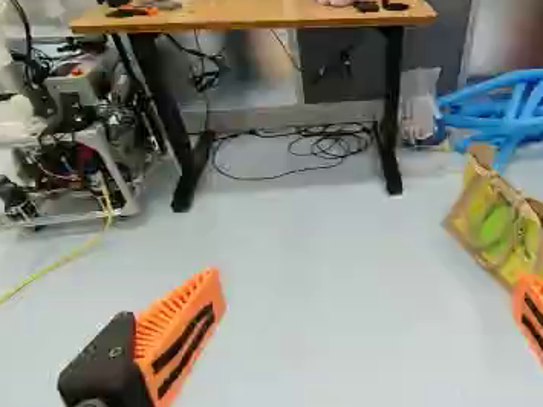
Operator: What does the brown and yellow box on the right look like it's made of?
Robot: Cardboard
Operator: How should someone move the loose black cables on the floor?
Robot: Gently, without yanking them
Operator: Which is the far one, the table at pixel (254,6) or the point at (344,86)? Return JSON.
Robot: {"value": "point at (344,86)"}
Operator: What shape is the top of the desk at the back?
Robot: The desktop is a flat, long rectangle.
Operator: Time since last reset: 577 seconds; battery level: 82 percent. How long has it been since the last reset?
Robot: 577 seconds
